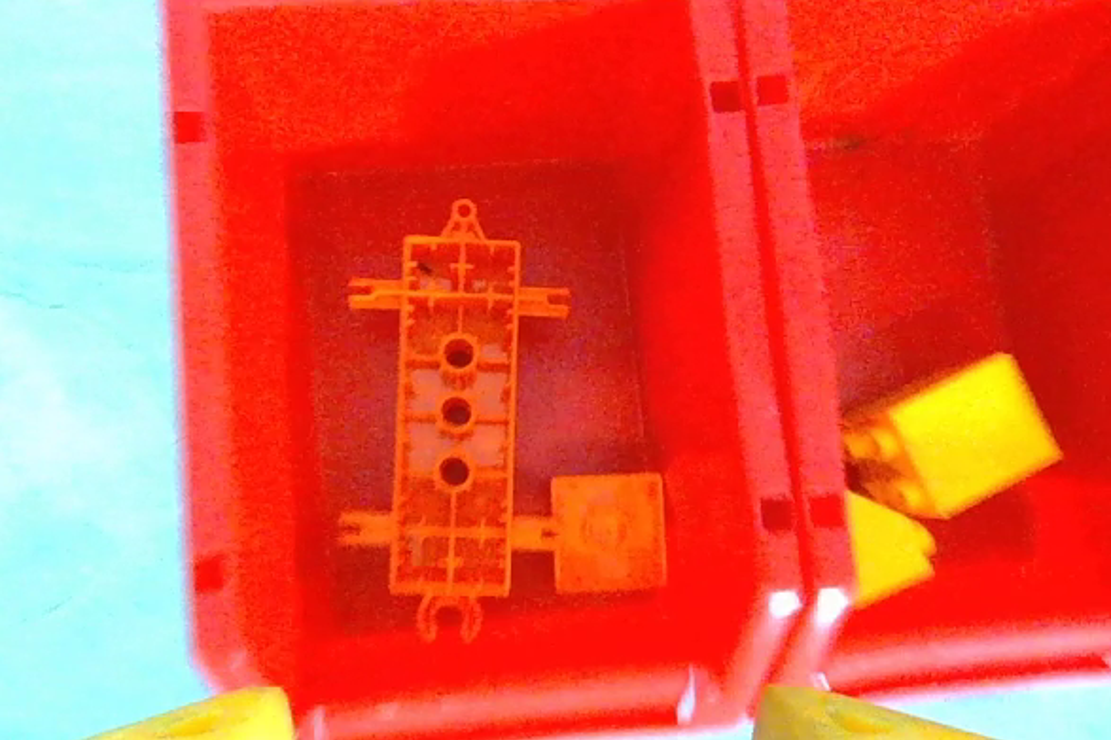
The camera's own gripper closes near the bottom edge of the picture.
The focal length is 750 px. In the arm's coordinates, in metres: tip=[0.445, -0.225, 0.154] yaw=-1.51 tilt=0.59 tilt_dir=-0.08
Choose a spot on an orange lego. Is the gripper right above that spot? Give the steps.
Orange lego: at (453, 530)
Going straight down, the gripper lands at: (480, 630)
Offset right in the image ~ -0.007 m
Offset up in the image ~ 0.026 m
Image right, in the arm's axes = (cos(yaw), sin(yaw)) = (cos(-1.51), sin(-1.51)) = (0.061, -0.998)
Image up, in the arm's axes = (-sin(yaw), cos(yaw)) = (0.998, 0.061)
Move = offset right * image right + offset up * image up = -0.007 * (0.061, -0.998) + 0.026 * (0.998, 0.061) = (0.026, 0.009) m
New position = tip + move = (0.445, -0.225) + (0.026, 0.009) = (0.471, -0.216) m
Length of the move = sqrt(0.026**2 + 0.009**2) = 0.028 m
Lined up (within 0.02 m)? 0.028 >= 0.02, so no
